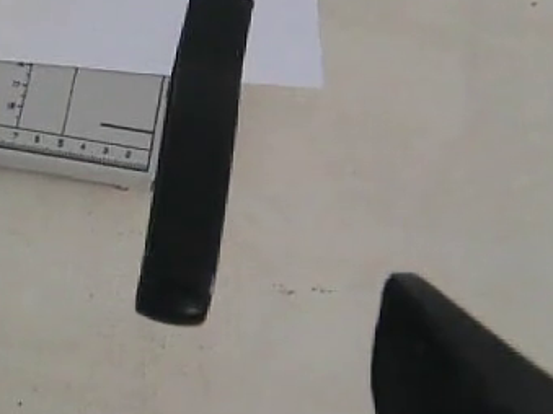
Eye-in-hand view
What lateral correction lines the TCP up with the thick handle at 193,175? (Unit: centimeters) Right by 0.5 cm.
